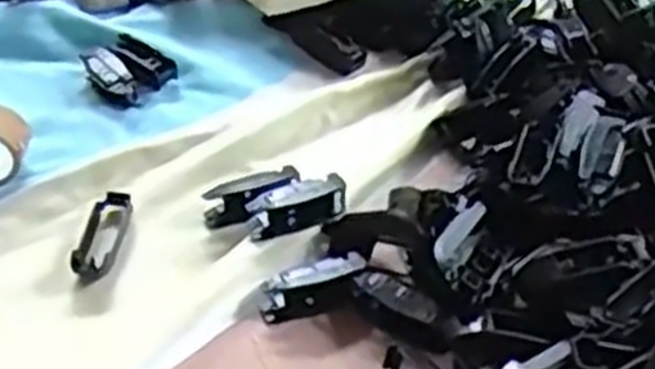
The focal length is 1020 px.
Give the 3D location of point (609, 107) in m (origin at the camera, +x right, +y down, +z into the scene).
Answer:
(0.136, -0.037, 0.483)

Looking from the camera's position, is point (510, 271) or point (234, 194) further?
point (234, 194)

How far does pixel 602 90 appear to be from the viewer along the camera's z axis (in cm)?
50.0

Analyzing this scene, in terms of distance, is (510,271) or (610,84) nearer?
(510,271)

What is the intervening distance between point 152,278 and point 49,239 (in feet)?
0.185

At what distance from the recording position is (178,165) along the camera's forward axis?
0.524 m

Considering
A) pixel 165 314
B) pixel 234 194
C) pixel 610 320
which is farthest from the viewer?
pixel 234 194

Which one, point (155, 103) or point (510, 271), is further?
point (155, 103)

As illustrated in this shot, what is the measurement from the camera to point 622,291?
1.353 feet

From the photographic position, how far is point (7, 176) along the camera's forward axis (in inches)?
20.44

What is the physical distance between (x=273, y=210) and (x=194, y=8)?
0.224 m

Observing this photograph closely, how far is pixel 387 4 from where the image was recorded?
626 mm

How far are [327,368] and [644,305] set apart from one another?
0.427ft

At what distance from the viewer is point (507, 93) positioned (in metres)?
0.526

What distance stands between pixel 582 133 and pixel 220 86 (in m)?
0.224

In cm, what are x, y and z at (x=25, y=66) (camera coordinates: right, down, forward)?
(-18.3, -7.2, 62.0)

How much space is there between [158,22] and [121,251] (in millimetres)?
215

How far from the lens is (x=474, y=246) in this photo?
43.4 centimetres

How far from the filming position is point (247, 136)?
54.0cm

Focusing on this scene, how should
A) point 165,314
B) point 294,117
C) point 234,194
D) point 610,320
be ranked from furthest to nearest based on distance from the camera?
1. point 294,117
2. point 234,194
3. point 165,314
4. point 610,320

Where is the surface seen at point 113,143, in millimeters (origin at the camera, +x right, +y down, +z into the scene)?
(-112, -22, 539)

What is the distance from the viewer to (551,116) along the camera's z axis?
48.6 cm

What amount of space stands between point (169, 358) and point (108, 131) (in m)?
0.183
